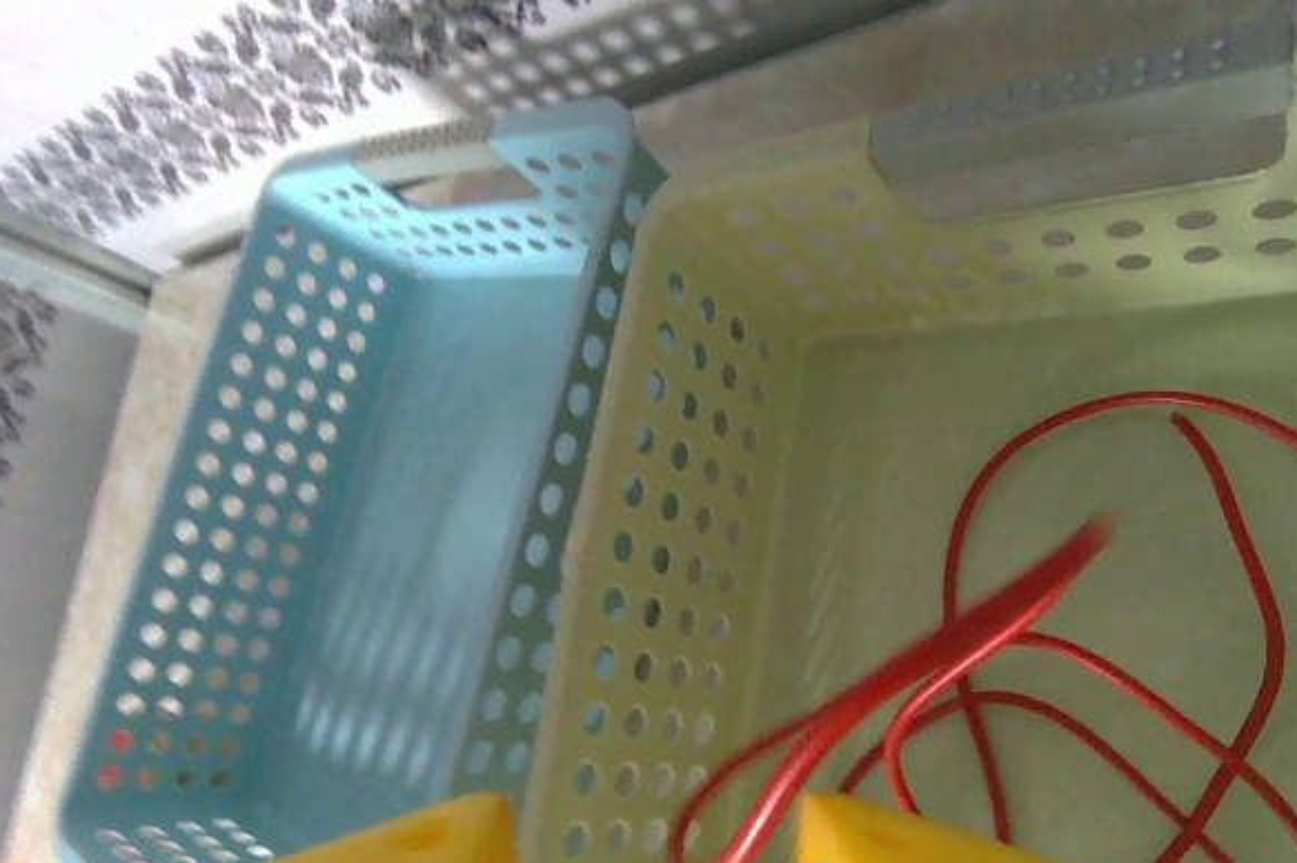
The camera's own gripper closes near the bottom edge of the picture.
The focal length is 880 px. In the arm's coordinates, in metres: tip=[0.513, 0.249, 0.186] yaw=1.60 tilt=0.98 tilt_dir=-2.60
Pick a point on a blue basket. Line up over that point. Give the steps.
Blue basket: at (330, 659)
Spot straight below the gripper: (1037, 832)
Offset right in the image: about -0.290 m
Offset up in the image: about 0.076 m
Image right, in the arm's axes = (cos(yaw), sin(yaw)) = (cos(1.60), sin(1.60)) = (-0.029, 1.000)
Image up, in the arm's axes = (-sin(yaw), cos(yaw)) = (-1.000, -0.029)
Move = offset right * image right + offset up * image up = -0.290 * (-0.029, 1.000) + 0.076 * (-1.000, -0.029) = (-0.068, -0.292) m
Goal = tip + move = (0.513, 0.249) + (-0.068, -0.292) = (0.445, -0.043) m
Length of the move = sqrt((-0.068)^2 + (-0.292)^2) = 0.300 m
Lined up to begin with (within 0.02 m)? 0.300 >= 0.02, so no
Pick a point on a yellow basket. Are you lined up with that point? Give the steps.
Yellow basket: at (830, 348)
Spot straight below the gripper: (1037, 832)
Offset right in the image: about -0.036 m
Offset up in the image: about 0.143 m
Image right, in the arm's axes = (cos(yaw), sin(yaw)) = (cos(1.60), sin(1.60)) = (-0.029, 1.000)
Image up, in the arm's axes = (-sin(yaw), cos(yaw)) = (-1.000, -0.029)
Move = offset right * image right + offset up * image up = -0.036 * (-0.029, 1.000) + 0.143 * (-1.000, -0.029) = (-0.142, -0.040) m
Goal = tip + move = (0.513, 0.249) + (-0.142, -0.040) = (0.371, 0.209) m
Length of the move = sqrt((-0.142)^2 + (-0.040)^2) = 0.148 m
Lined up (within 0.02 m)? 0.148 >= 0.02, so no
